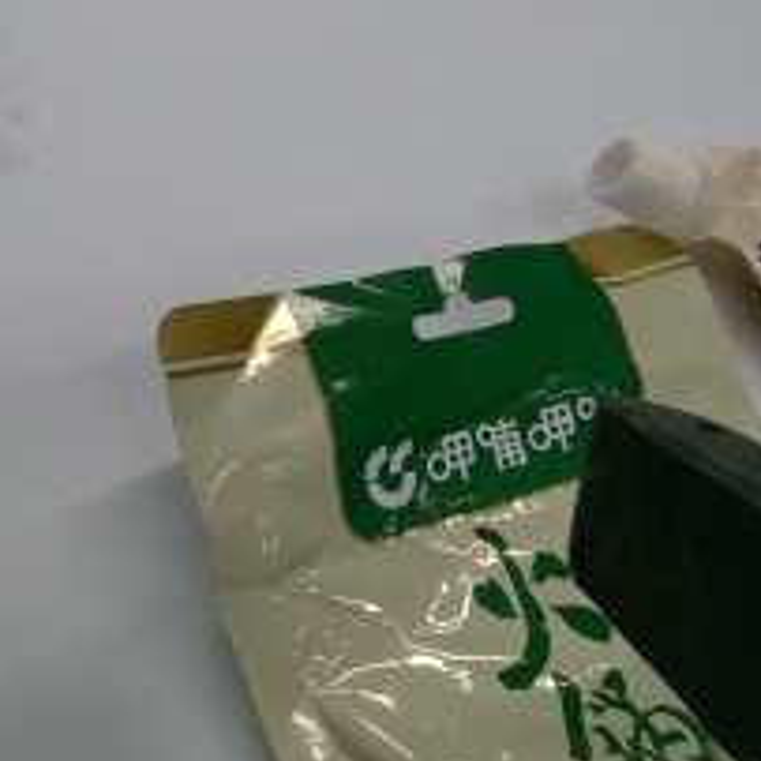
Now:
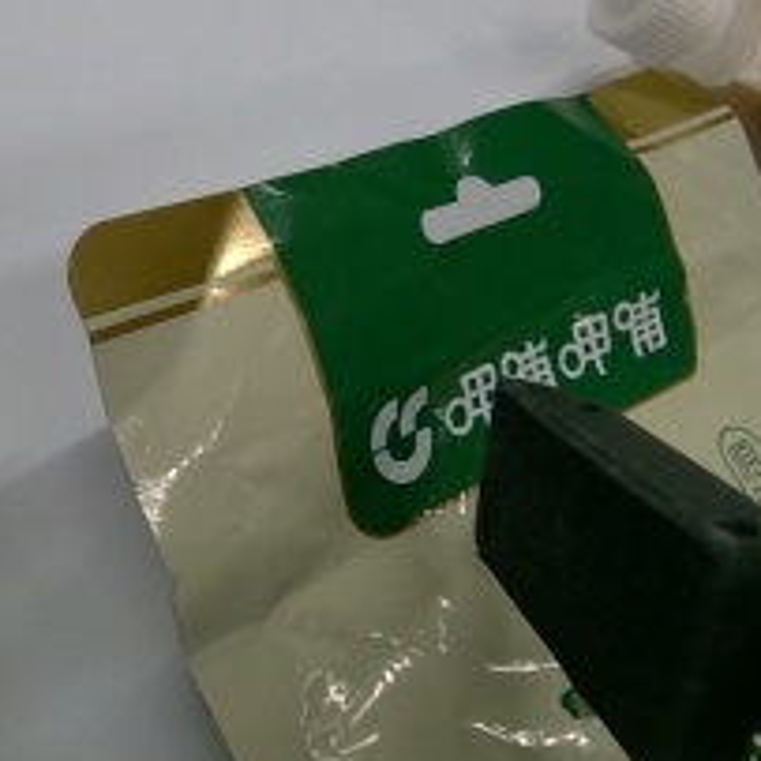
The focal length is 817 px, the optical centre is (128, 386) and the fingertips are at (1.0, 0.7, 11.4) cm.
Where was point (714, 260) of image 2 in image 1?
[670, 372]
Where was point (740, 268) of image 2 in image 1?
[695, 379]
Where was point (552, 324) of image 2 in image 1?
[523, 407]
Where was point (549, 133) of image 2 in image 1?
[525, 267]
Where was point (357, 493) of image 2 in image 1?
[352, 509]
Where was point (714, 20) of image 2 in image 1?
[683, 191]
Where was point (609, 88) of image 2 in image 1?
[585, 238]
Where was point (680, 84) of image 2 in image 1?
[648, 238]
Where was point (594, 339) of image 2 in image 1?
[559, 422]
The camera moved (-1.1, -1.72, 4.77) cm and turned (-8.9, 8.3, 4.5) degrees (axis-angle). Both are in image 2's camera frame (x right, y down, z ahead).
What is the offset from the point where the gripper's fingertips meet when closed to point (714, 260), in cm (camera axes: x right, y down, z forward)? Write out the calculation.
Same point in image 1: (670, 372)
Lens distortion: small
Corrected for the turn = (670, 372) rotated by (8.9, -8.3, -4.5) degrees = (514, 214)
Disparity in x = 514 - 714 = -200 px
Pixels from centre = 514 - 128 = 386 px
Depth = (focal length * move right - pixels from centre * move ahead) / disparity = (817 * (-1.1) - 386 * 4.77) / (-200) = (-898.7 - 1841.22) / (-200) = -2739.92 / (-200) = 13.7 cm
Right of the camera = (x - centre x) * depth / focal length = (714 - 128) * 13.7 / 817 = 9.8 cm
Down from the camera = (y - centre y) * depth / focal length = (260 - 386) * 13.7 / 817 = -2.1 cm
Offset = (right, down, depth) - fingertips = (9.8, -2.1, 13.7) - (1.0, 0.7, 11.4) = (8.8, -2.8, 2.3) cm
Would closing now pinch that exact spot? no
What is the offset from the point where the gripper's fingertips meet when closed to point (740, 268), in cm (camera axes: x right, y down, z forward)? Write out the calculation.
Same point in image 1: (695, 379)
Lens distortion: small
Corrected for the turn = (695, 379) rotated by (8.9, -8.3, -4.5) degrees = (535, 219)
Disparity in x = 535 - 740 = -205 px
Pixels from centre = 535 - 128 = 407 px
Depth = (focal length * move right - pixels from centre * move ahead) / disparity = (817 * (-1.1) - 407 * 4.77) / (-205) = (-898.7 - 1941.39) / (-205) = -2840.09 / (-205) = 13.9 cm
Right of the camera = (x - centre x) * depth / focal length = (740 - 128) * 13.9 / 817 = 10.4 cm
Down from the camera = (y - centre y) * depth / focal length = (268 - 386) * 13.9 / 817 = -2.0 cm
Offset = (right, down, depth) - fingertips = (10.4, -2.0, 13.9) - (1.0, 0.7, 11.4) = (9.4, -2.7, 2.5) cm
Would closing now pinch that exact spot? no
